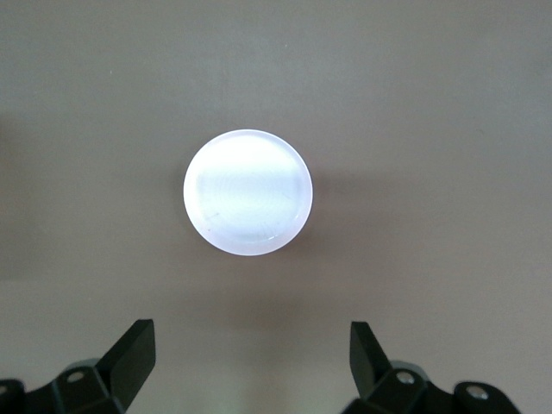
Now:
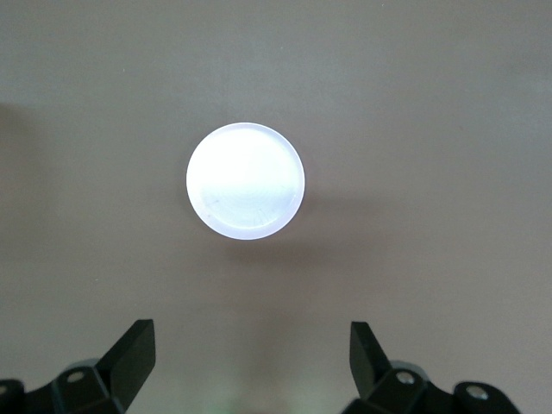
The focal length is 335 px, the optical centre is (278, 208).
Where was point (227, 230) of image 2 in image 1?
[228, 245]
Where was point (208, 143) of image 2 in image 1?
[206, 152]
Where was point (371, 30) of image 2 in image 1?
[385, 25]
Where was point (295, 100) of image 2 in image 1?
[301, 103]
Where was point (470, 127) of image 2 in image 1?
[492, 130]
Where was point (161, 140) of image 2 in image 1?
[155, 148]
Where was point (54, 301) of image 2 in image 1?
[45, 321]
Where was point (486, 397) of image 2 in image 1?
on the gripper
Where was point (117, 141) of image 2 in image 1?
[107, 151]
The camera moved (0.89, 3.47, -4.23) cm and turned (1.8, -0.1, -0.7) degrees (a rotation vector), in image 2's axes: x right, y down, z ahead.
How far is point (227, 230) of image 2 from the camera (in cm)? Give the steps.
In image 1: (228, 245)
Lens distortion: small
Without the rotation = (228, 245) rotated by (-1.8, 0.1, 0.7) degrees = (228, 255)
Shift in y = 255 - 230 = 25 px
Pixels from centre = 255 - 208 = 47 px
Depth = (focal length * move down - pixels from centre * move ahead) / shift = (335 * 3.47 - 47 * (-4.23)) / 25 = (1162.45 - (-198.81)) / 25 = 1361.26 / 25 = 54.5 cm
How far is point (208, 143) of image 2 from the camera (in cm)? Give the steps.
In image 1: (206, 152)
Lens distortion: small
Without the rotation = (206, 152) rotated by (-1.8, 0.1, 0.7) degrees = (208, 162)
Shift in y = 162 - 143 = 19 px
Pixels from centre = 162 - 208 = -46 px
Depth = (focal length * move down - pixels from centre * move ahead) / shift = (335 * 3.47 - (-46) * (-4.23)) / 19 = (1162.45 - 194.58) / 19 = 967.87 / 19 = 50.9 cm
